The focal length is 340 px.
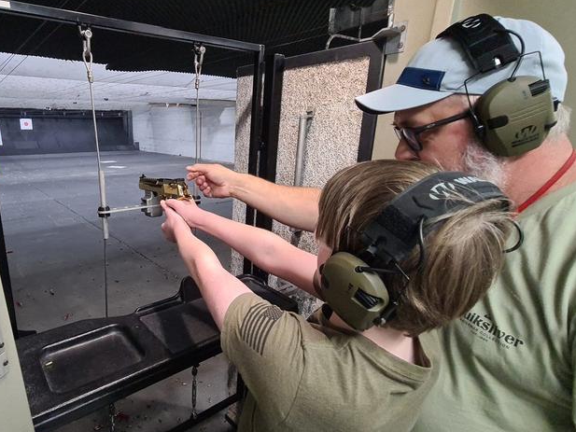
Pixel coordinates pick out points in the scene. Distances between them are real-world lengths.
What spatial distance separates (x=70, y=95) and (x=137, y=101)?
6.64 feet

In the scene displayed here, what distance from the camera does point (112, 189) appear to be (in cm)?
589

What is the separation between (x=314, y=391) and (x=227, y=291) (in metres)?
0.23

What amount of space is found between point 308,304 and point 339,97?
0.84m

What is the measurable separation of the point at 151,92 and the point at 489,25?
7.72m

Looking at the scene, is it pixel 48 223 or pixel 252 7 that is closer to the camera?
pixel 252 7

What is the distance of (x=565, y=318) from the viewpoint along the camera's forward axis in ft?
1.55

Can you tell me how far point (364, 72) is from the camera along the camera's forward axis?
1.09m

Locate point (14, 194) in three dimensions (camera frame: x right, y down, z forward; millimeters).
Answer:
(-4274, -335, 5415)

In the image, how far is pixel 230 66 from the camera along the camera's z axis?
438 centimetres

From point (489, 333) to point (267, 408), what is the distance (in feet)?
1.24

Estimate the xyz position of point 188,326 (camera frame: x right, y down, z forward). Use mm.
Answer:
(-274, 303, 941)

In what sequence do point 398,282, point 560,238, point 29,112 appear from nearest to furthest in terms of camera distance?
1. point 398,282
2. point 560,238
3. point 29,112

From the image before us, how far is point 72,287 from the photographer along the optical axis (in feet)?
8.72

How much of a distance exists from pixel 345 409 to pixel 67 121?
15.2 meters

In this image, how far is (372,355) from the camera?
0.45 m

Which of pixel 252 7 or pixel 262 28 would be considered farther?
pixel 262 28

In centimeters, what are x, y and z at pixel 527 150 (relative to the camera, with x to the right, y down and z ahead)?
(37, -10, 53)

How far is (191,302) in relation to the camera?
41.8 inches

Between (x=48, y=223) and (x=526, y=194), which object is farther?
(x=48, y=223)

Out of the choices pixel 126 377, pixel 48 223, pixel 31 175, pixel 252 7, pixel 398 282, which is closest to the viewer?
pixel 398 282

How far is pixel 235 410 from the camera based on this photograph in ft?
4.95

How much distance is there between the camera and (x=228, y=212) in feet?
15.6
